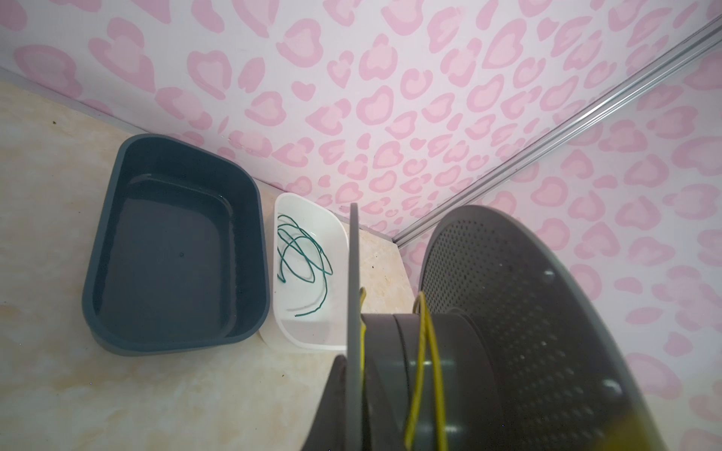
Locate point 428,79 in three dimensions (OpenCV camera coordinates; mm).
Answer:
(136, -242, 448)

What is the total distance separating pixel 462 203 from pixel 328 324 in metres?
0.51

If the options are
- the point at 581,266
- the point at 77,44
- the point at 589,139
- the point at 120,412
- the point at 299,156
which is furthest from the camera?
the point at 589,139

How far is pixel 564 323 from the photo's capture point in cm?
7.5

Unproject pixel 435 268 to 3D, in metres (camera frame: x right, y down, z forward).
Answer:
(0.057, 0.027, 0.170)

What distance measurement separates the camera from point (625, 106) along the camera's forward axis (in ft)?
1.81

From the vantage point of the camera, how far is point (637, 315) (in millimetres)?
476

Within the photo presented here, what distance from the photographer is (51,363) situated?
0.696ft

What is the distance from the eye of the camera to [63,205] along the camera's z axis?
0.879ft

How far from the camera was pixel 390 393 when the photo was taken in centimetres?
9.6

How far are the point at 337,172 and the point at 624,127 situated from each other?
2.064ft

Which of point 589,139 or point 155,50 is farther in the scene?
point 589,139

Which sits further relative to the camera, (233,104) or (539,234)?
(539,234)

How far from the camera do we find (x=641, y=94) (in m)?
0.54

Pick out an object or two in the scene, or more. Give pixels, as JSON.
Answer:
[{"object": "yellow wire", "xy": [421, 356]}]

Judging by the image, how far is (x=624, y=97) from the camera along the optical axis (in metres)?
0.54

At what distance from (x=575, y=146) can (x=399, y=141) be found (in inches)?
17.00

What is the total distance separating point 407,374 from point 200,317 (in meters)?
0.29
